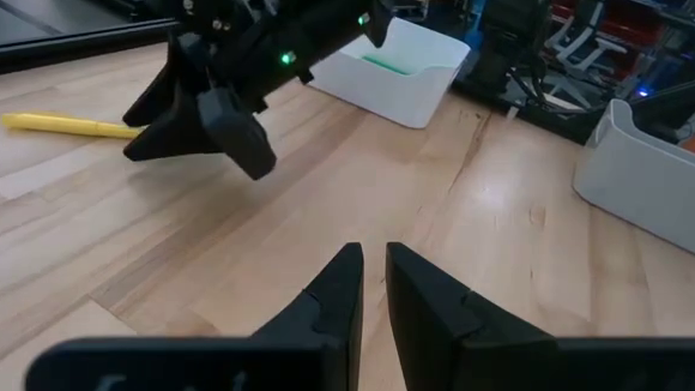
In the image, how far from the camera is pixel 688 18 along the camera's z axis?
121.18 inches

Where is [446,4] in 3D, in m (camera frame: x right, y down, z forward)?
(0.518, -1.004, 2.036)

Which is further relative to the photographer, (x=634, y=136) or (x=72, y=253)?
(x=634, y=136)

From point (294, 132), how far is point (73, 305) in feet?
0.788

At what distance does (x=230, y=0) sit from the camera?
0.764 ft

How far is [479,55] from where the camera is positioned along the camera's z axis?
22.74 inches

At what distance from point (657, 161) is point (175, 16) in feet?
1.402

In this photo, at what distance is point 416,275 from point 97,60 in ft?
1.467

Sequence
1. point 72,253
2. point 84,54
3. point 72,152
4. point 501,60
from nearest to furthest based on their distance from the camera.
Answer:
point 72,253, point 72,152, point 84,54, point 501,60

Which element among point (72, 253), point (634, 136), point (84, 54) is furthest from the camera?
point (634, 136)

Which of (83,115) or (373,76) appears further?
(373,76)

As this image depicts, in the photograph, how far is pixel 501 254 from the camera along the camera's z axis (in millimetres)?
319

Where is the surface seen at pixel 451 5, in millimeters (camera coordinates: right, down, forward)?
(558, -1025, 2092)

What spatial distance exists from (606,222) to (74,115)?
20.17 inches

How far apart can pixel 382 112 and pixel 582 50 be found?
3.708 meters

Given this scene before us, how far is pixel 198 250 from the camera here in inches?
9.61

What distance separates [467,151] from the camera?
0.449 meters

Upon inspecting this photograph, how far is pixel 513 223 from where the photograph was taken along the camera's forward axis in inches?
14.06

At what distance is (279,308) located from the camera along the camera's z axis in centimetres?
22.7

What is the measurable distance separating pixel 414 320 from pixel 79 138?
0.320 meters

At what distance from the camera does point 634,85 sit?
3.419m

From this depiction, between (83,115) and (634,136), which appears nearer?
(83,115)

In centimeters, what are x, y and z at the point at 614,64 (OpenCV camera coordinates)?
(230.3, -113.4, 336.0)
